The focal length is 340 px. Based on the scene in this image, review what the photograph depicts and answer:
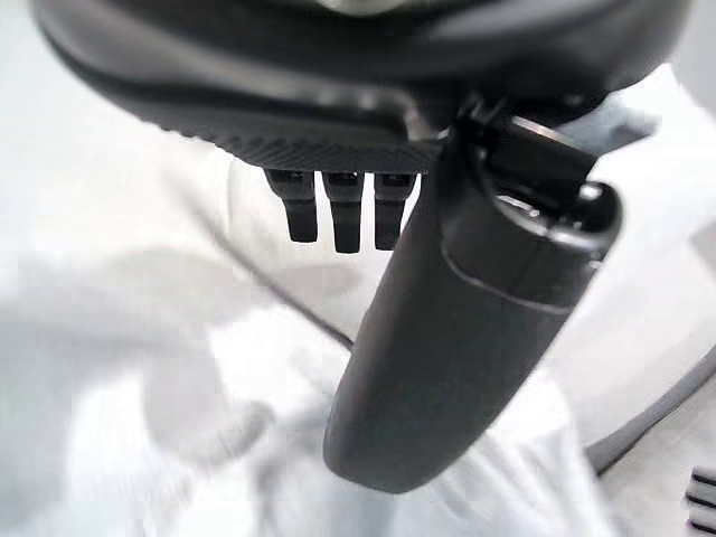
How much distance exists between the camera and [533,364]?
79 mm

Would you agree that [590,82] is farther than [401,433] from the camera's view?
No

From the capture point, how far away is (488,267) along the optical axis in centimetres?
6.3

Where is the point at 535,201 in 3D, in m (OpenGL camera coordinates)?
(0.029, 0.014, -0.061)

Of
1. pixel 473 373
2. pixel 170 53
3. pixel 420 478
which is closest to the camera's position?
pixel 170 53

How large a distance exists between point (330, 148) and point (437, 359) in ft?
0.170

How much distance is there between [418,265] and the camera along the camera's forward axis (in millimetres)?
71

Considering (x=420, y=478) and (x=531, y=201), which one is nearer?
(x=531, y=201)

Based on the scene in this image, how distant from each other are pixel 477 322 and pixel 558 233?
0.023 m

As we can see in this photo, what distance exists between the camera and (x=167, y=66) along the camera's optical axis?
0.050 metres

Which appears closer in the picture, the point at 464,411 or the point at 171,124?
the point at 171,124

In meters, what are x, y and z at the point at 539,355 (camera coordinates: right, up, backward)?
(0.038, -0.017, -0.078)

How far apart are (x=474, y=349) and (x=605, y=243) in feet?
0.106

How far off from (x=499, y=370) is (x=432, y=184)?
4.5 centimetres

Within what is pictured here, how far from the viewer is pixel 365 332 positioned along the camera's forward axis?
9.2 cm

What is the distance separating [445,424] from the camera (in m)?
0.093

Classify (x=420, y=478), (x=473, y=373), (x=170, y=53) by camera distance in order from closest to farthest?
(x=170, y=53) → (x=473, y=373) → (x=420, y=478)

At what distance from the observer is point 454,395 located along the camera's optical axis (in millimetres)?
85

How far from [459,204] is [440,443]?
72 millimetres

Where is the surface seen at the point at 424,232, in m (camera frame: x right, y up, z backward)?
(0.010, 0.010, -0.068)

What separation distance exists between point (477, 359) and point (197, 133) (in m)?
0.073

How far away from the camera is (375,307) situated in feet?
0.286

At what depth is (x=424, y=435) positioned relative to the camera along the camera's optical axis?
0.097m
